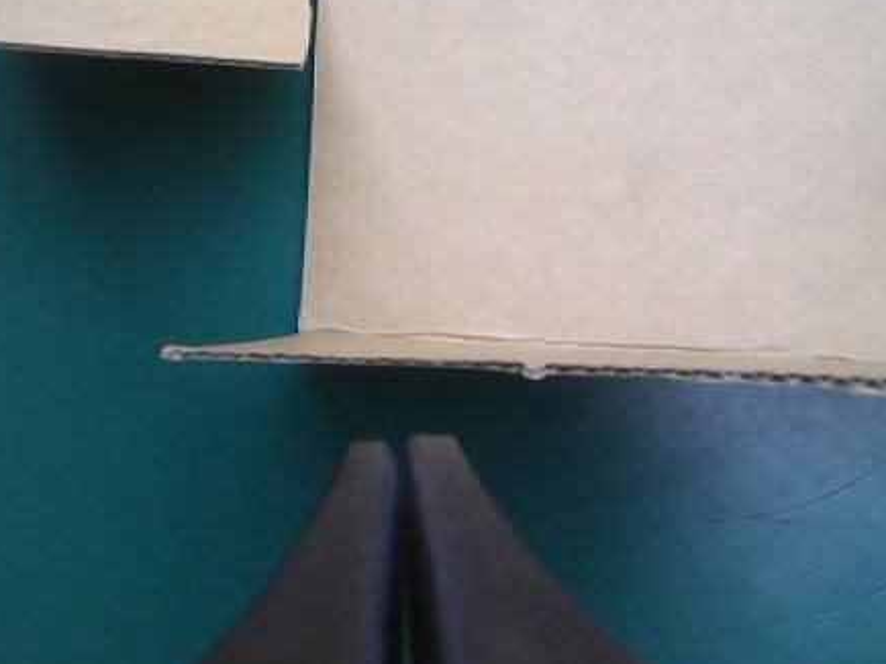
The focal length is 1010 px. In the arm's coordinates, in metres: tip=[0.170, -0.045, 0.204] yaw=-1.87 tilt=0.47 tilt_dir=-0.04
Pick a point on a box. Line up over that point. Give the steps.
Box: at (686, 84)
Where the gripper would land: (468, 421)
Gap right in the picture ≈ 0.057 m
Gap up in the picture ≈ 0.083 m
Picture right, in the arm's axes = (cos(yaw), sin(yaw)) = (cos(-1.87), sin(-1.87)) = (-0.295, -0.956)
Picture up, in the arm's axes = (-sin(yaw), cos(yaw)) = (0.956, -0.295)
Move = gap right × picture right + gap up × picture up = 0.057 × (-0.295, -0.956) + 0.083 × (0.956, -0.295) = (0.063, -0.079) m
Target = tip + move = (0.170, -0.045) + (0.063, -0.079) = (0.233, -0.124) m
Distance to move = √(0.063² + (-0.079)²) = 0.101 m
Lined up before the move (within 0.02 m)? 0.101 ≥ 0.02, so no
